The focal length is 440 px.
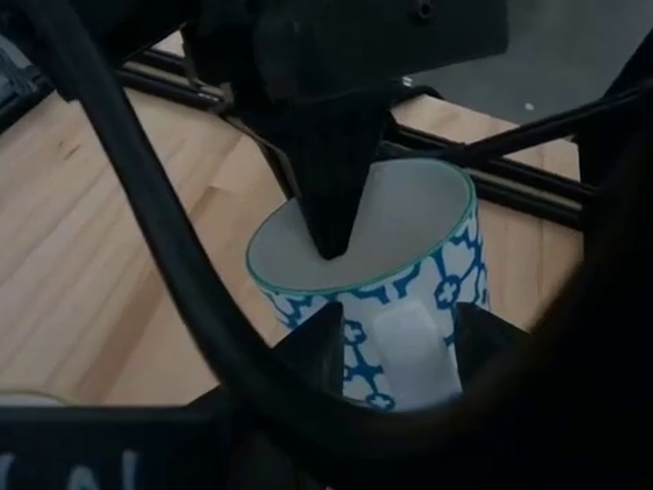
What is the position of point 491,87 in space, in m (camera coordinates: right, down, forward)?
(0.846, -0.802, 2.181)

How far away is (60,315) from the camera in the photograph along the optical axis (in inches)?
16.25

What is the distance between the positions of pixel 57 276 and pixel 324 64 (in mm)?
402

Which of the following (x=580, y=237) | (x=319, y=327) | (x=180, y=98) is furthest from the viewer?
(x=180, y=98)

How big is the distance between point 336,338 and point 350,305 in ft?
0.171

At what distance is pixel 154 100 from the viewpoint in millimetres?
608

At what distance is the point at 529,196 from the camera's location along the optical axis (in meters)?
0.572

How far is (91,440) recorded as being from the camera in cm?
3.6

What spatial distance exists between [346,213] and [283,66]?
0.214 feet

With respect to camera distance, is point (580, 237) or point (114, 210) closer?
point (114, 210)

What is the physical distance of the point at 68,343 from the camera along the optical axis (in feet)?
1.310

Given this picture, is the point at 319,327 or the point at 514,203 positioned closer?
the point at 319,327

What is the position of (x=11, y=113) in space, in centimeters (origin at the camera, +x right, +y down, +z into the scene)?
(-36.9, -15.5, 55.0)

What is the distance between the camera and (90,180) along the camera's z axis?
50.6 centimetres

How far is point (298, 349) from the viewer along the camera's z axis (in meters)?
0.079

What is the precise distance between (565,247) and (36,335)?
57.3cm

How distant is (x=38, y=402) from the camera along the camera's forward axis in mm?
366

